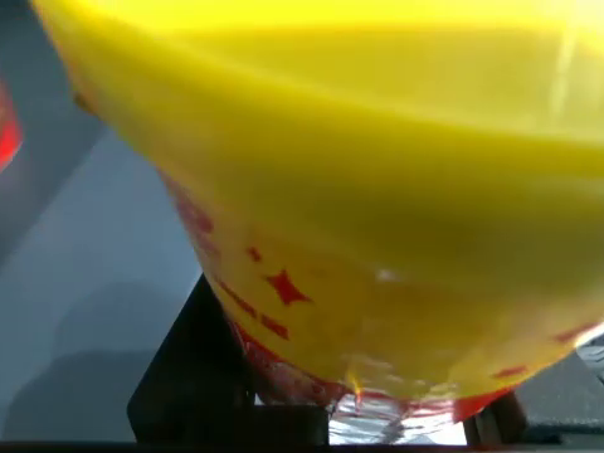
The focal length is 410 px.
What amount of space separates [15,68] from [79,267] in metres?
0.233

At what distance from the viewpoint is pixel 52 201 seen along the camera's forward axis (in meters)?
0.290

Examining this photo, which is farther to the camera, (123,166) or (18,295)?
(123,166)

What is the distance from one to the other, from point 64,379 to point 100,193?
5.47 inches

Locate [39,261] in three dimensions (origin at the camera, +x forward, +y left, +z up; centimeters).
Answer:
(25.9, 16.4, -2.2)

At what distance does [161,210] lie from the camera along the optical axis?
30.5 centimetres

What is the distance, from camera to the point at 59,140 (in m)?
0.329

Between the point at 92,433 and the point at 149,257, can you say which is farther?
the point at 149,257

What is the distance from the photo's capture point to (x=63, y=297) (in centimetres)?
24.6

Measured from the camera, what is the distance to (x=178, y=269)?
10.76 inches

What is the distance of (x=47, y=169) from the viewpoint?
30.8 centimetres

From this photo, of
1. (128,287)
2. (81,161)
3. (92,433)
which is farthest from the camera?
(81,161)

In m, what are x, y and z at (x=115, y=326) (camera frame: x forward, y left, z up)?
(0.240, 0.108, -0.058)

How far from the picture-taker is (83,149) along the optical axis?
0.329 m

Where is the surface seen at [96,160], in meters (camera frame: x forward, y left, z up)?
(0.324, 0.160, 0.051)

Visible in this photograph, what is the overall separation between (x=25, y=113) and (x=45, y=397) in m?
0.242

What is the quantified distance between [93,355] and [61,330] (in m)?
0.025

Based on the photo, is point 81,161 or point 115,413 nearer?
point 115,413

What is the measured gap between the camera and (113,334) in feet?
0.778

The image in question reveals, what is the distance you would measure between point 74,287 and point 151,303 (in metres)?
0.047

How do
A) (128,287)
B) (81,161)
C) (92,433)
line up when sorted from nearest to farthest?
(92,433)
(128,287)
(81,161)

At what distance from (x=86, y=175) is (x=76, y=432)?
7.31 inches

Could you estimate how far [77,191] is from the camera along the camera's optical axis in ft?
0.986
